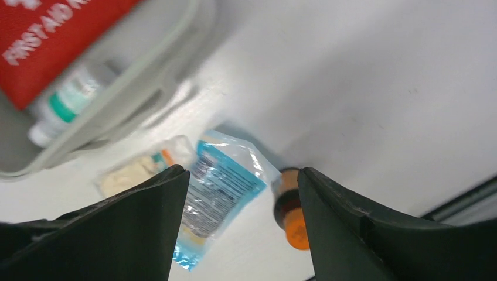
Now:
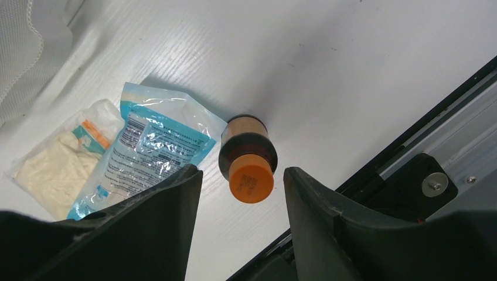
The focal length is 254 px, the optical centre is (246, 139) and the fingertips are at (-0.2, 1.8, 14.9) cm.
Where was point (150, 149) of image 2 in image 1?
[213, 183]
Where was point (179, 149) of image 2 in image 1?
[235, 187]
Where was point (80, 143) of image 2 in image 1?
[156, 166]
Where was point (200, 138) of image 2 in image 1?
[254, 181]
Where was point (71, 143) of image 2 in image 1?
[148, 165]
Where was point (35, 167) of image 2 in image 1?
[116, 179]
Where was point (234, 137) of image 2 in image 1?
[291, 190]
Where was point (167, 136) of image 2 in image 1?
[228, 174]
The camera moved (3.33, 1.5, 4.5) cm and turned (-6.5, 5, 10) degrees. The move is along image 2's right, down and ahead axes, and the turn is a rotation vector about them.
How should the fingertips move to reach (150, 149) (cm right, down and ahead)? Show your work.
Same point in image 1: (213, 183)
Lens distortion: small
Without the rotation = (213, 183) rotated by (6.5, -5, -10) degrees = (197, 161)
Disparity in x = 197 - 150 = 47 px
Pixels from centre = 197 - 246 = -49 px
Depth = (focal length · move right - pixels from centre · move ahead) / disparity = (254 · 3.33 - (-49) · 4.5) / 47 = (845.82 - (-220.5)) / 47 = 1066.32 / 47 = 22.7 cm
Right of the camera = (x - centre x) · depth / focal length = (150 - 246) · 22.7 / 254 = -8.6 cm
Down from the camera = (y - centre y) · depth / focal length = (149 - 139) · 22.7 / 254 = 0.9 cm
From the fingertips = (right, down, depth) - fingertips = (-8.6, 0.9, 22.7) - (-0.2, 1.8, 14.9) = (-8.4, -0.9, 7.8) cm
Between the fingers? no
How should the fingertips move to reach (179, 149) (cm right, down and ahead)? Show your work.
Same point in image 1: (235, 187)
Lens distortion: small
Without the rotation = (235, 187) rotated by (6.5, -5, -10) degrees = (219, 161)
Disparity in x = 219 - 179 = 40 px
Pixels from centre = 219 - 246 = -27 px
Depth = (focal length · move right - pixels from centre · move ahead) / disparity = (254 · 3.33 - (-27) · 4.5) / 40 = (845.82 - (-121.5)) / 40 = 967.32 / 40 = 24.2 cm
Right of the camera = (x - centre x) · depth / focal length = (179 - 246) · 24.2 / 254 = -6.4 cm
Down from the camera = (y - centre y) · depth / focal length = (149 - 139) · 24.2 / 254 = 1.0 cm
From the fingertips = (right, down, depth) - fingertips = (-6.4, 1.0, 24.2) - (-0.2, 1.8, 14.9) = (-6.2, -0.8, 9.3) cm
Between the fingers? no
